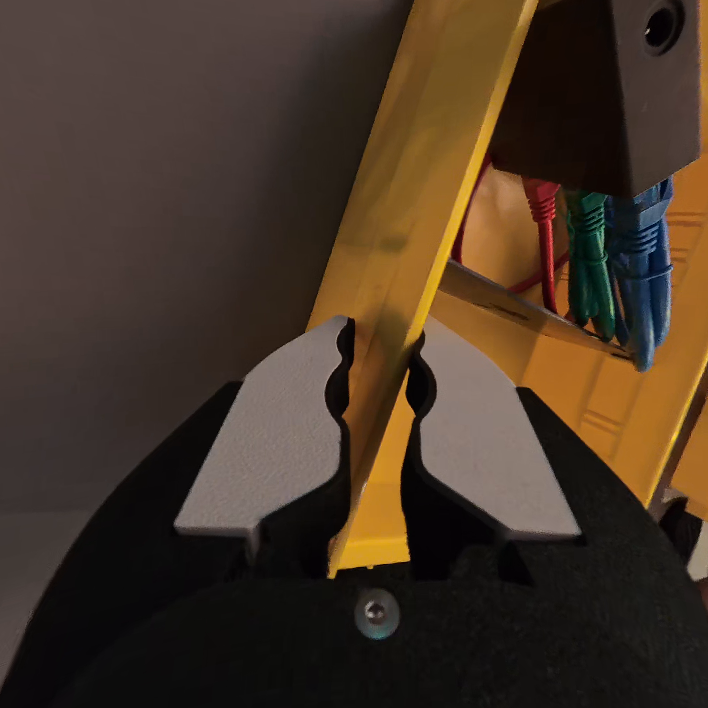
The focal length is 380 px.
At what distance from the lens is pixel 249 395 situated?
0.303ft

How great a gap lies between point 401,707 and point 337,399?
0.065 metres

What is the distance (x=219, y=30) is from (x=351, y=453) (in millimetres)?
171

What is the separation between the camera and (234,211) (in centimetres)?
17.3

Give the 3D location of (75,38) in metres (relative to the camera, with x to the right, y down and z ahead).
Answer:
(-0.095, -0.108, 0.137)

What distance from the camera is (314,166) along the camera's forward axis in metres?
0.183

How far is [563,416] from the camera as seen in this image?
0.853 ft

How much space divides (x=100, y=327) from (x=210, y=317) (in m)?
0.042

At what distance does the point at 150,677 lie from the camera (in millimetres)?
46

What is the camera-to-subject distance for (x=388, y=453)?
0.788 ft

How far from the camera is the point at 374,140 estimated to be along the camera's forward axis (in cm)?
17.5

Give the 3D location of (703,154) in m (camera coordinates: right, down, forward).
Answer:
(0.215, -0.122, 0.217)

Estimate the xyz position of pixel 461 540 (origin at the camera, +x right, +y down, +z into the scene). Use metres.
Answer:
(0.019, 0.033, 0.067)

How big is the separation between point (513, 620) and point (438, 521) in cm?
2.2

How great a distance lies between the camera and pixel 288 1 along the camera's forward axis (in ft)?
0.525

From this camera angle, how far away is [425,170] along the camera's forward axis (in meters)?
0.126

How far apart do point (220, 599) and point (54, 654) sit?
0.068 feet
